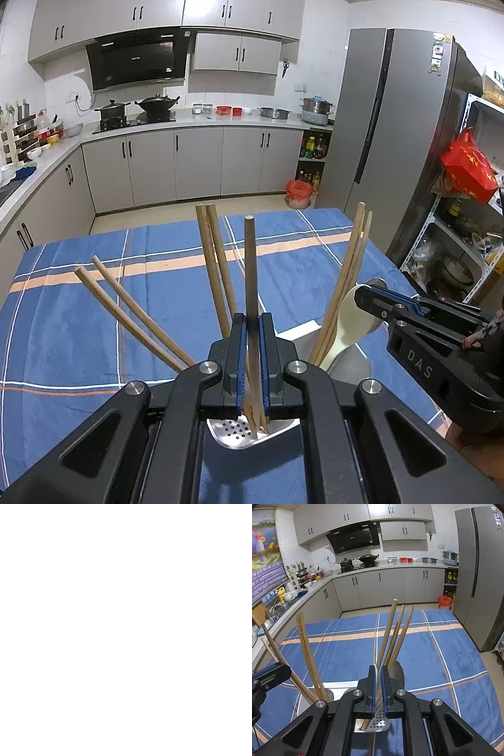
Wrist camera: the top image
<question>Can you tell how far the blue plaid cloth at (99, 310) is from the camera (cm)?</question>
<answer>Roughly 30 cm from the viewpoint.</answer>
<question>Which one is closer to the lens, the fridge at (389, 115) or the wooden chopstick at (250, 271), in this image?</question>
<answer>The wooden chopstick is closer to the camera.</answer>
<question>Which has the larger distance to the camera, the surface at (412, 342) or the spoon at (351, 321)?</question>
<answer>The spoon at (351, 321), by depth.</answer>
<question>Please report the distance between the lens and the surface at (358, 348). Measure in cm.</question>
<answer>20 cm or so.</answer>
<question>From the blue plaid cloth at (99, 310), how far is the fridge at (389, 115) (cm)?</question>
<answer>Somewhere around 167 cm.</answer>
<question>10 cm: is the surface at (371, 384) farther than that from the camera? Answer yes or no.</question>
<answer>No.</answer>
